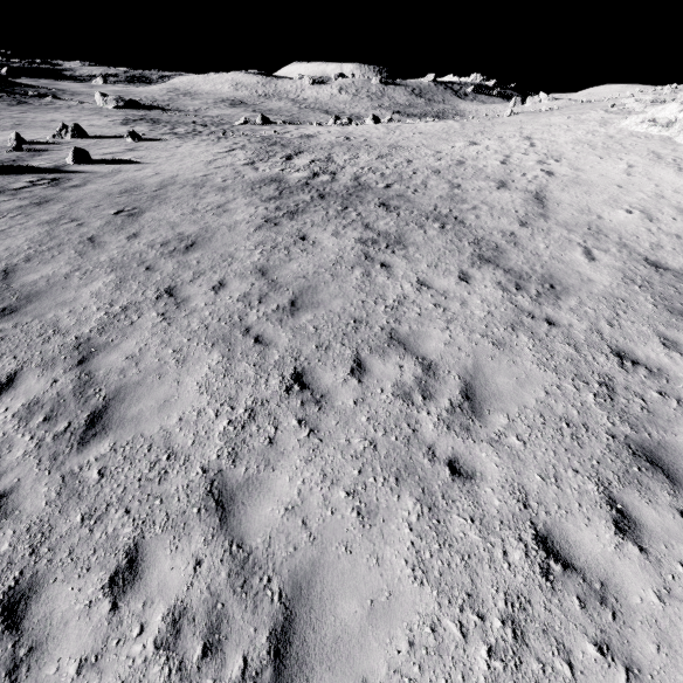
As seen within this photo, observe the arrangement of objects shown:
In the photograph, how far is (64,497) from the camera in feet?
15.9

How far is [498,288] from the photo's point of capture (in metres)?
8.58

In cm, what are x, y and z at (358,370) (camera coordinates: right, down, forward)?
(30, 49, 663)

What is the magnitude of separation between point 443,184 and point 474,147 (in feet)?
27.7

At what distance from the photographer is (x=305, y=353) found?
22.7ft

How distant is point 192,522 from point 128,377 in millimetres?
2968

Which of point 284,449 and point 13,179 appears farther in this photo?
point 13,179

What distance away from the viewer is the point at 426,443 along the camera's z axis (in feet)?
18.0

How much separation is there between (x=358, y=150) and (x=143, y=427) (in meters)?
22.4

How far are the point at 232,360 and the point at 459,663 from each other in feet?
16.8

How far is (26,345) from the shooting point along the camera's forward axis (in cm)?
696

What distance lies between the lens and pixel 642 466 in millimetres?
5136

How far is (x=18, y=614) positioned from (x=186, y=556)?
162 cm

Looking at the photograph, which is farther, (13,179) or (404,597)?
(13,179)

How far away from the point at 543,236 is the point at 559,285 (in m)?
2.84

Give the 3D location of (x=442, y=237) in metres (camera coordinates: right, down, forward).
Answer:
(2.98, -3.06, 10.85)

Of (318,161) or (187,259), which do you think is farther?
(318,161)

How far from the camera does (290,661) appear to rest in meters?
3.70

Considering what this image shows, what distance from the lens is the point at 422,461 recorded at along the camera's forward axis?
527 centimetres

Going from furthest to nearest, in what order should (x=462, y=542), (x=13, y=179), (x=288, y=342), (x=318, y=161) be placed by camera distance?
(x=318, y=161), (x=13, y=179), (x=288, y=342), (x=462, y=542)

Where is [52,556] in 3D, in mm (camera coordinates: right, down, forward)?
(-3266, 2414, 4359)

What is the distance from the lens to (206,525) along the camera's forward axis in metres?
4.62

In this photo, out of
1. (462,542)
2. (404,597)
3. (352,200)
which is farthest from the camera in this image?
(352,200)
